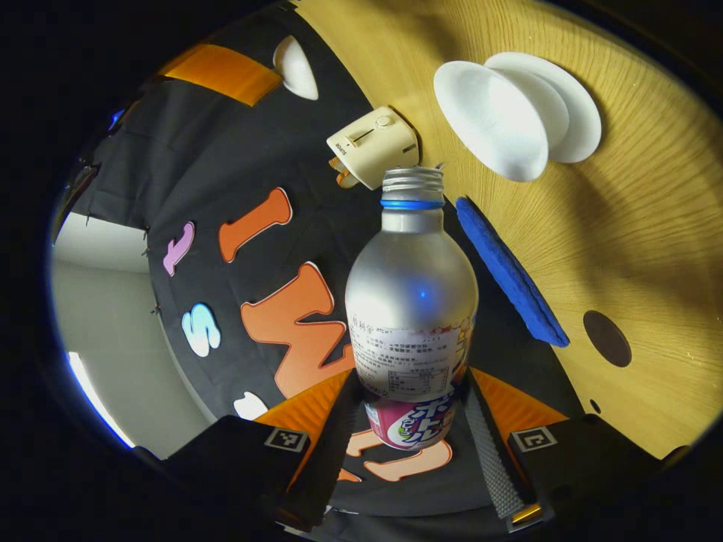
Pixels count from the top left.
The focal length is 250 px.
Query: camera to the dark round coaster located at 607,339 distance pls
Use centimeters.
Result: 12.8
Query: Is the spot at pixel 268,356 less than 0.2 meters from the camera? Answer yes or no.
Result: no
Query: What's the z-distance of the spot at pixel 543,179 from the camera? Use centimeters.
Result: 12.8
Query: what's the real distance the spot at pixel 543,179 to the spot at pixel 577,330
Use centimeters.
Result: 21.4
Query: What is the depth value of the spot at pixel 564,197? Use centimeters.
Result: 11.5
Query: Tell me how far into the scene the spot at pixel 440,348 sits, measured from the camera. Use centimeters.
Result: 8.5
